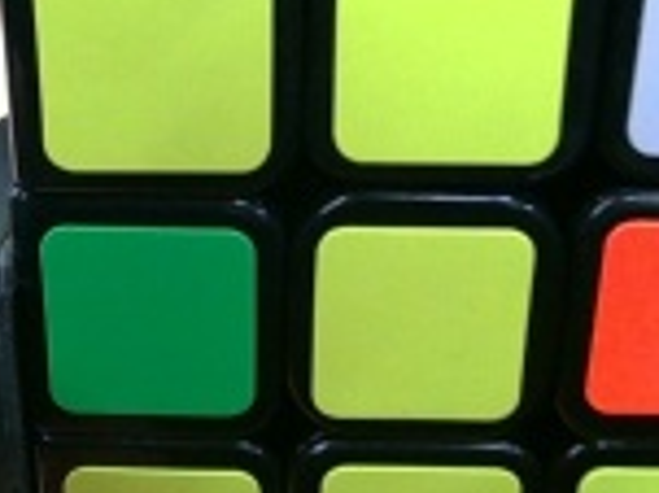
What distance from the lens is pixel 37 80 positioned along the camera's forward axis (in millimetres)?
69

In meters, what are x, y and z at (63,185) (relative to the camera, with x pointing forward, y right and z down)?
(0.072, -0.021, -0.005)

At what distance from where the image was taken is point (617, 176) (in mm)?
73

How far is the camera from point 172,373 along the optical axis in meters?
0.077

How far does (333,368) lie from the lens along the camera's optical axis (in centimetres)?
7.8

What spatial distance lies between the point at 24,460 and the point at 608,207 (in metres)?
0.051

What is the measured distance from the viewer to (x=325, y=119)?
70 mm

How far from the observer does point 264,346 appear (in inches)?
3.02

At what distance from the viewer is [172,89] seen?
69 millimetres

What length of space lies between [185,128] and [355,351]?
0.074 feet

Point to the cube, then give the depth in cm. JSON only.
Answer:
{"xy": [442, 255], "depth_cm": 7.4}

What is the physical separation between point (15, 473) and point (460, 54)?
49mm

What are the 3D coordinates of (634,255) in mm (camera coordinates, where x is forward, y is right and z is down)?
(74, 23, 0)

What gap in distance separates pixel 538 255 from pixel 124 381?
0.113 feet

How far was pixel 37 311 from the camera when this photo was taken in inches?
2.98
